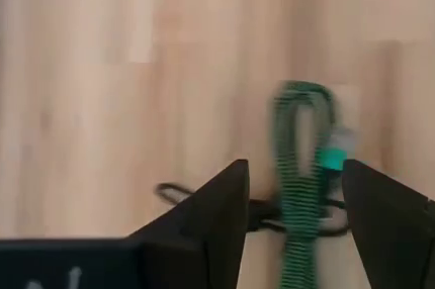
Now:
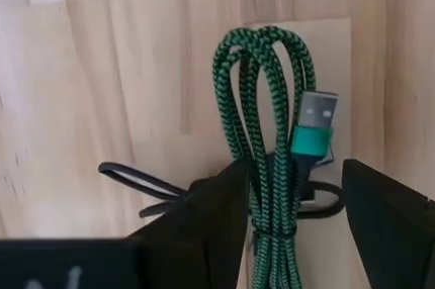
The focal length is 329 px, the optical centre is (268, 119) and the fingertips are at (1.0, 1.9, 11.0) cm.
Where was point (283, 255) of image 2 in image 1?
[303, 259]
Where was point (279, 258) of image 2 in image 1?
[300, 262]
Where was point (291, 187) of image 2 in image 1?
[316, 196]
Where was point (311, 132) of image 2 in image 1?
[333, 152]
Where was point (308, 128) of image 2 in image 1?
[332, 149]
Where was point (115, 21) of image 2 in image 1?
[190, 80]
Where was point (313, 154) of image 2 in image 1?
[333, 168]
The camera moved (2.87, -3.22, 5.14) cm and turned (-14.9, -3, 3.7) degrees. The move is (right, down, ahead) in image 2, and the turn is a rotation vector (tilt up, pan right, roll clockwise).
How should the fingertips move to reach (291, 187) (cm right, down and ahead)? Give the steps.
Same point in image 1: (316, 196)
Lens distortion: small
Corrected for the turn = (316, 196) rotated by (14.9, 3, -3.7) degrees = (334, 106)
Parallax in y = 106 - 187 = -81 px
Pixels from centre = 106 - 119 = -13 px
Depth = (focal length * move down - pixels from centre * move ahead) / parallax = (329 * (-3.22) - (-13) * 5.14) / (-81) = (-1059.38 - (-66.82)) / (-81) = -992.56 / (-81) = 12.3 cm
Right of the camera = (x - centre x) * depth / focal length = (291 - 268) * 12.3 / 329 = 0.9 cm
Down from the camera = (y - centre y) * depth / focal length = (187 - 119) * 12.3 / 329 = 2.5 cm
Offset = (right, down, depth) - fingertips = (0.9, 2.5, 12.3) - (1.0, 1.9, 11.0) = (-0.1, 0.6, 1.3) cm
If I closed now, would that point be between the fingertips? maybe
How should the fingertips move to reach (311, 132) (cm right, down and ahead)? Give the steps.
Same point in image 1: (333, 152)
Lens distortion: small
Corrected for the turn = (333, 152) rotated by (14.9, 3, -3.7) degrees = (351, 61)
Parallax in y = 61 - 132 = -71 px
Pixels from centre = 61 - 119 = -58 px
Depth = (focal length * move down - pixels from centre * move ahead) / parallax = (329 * (-3.22) - (-58) * 5.14) / (-71) = (-1059.38 - (-298.12)) / (-71) = -761.26 / (-71) = 10.7 cm
Right of the camera = (x - centre x) * depth / focal length = (311 - 268) * 10.7 / 329 = 1.4 cm
Down from the camera = (y - centre y) * depth / focal length = (132 - 119) * 10.7 / 329 = 0.4 cm
Offset = (right, down, depth) - fingertips = (1.4, 0.4, 10.7) - (1.0, 1.9, 11.0) = (0.4, -1.5, -0.3) cm
If I closed now, would that point be between the fingertips? maybe
